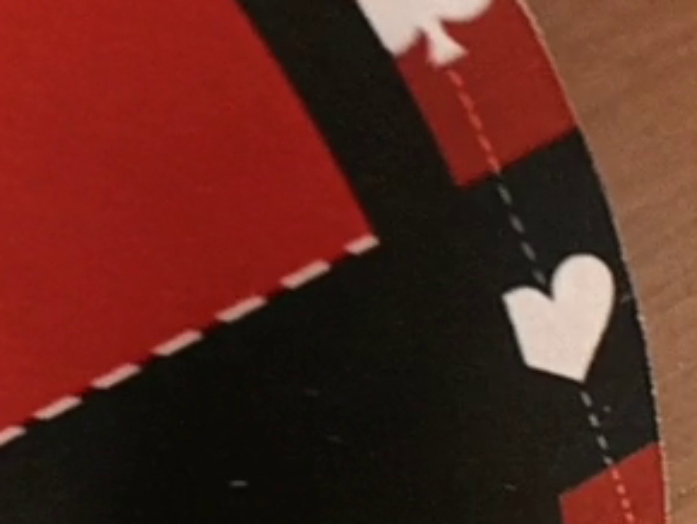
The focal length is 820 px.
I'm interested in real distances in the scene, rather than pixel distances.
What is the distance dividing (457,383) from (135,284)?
3.7cm

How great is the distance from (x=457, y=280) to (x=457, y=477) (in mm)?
24

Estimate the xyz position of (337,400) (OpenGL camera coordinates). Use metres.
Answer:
(-0.001, -0.015, -0.089)

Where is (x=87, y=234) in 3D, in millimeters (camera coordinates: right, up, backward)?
(-26, 3, -80)

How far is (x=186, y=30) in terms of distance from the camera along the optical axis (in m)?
0.077

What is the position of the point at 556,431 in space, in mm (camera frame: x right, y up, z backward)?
(25, -20, -96)

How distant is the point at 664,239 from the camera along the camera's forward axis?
95 mm

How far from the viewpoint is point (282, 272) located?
0.278 feet

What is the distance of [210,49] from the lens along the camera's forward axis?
78 mm

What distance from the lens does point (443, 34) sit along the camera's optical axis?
0.268 ft

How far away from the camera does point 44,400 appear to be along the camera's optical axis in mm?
83

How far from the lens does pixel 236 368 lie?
86mm

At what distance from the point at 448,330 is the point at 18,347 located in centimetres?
4.7

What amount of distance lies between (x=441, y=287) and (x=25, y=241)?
0.044m

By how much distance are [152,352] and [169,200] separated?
0.016m

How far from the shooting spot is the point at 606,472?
0.324ft

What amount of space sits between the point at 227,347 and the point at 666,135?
5.7 cm

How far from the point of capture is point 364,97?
0.082m
